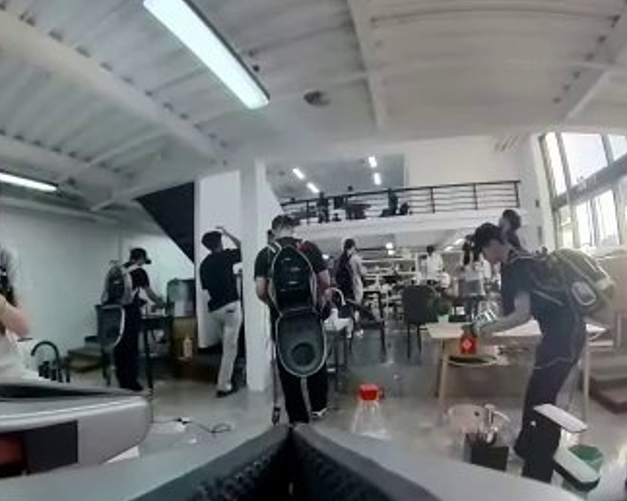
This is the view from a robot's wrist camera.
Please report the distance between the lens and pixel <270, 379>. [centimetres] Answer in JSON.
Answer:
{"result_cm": 326.2}
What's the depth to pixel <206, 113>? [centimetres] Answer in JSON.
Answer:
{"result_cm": 279.5}
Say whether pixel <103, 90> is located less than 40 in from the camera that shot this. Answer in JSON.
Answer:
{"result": false}
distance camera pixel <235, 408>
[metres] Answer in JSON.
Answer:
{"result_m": 2.637}
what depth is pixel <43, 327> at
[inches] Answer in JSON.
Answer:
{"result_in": 143.3}
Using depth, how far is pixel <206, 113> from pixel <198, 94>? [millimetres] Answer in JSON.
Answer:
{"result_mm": 312}
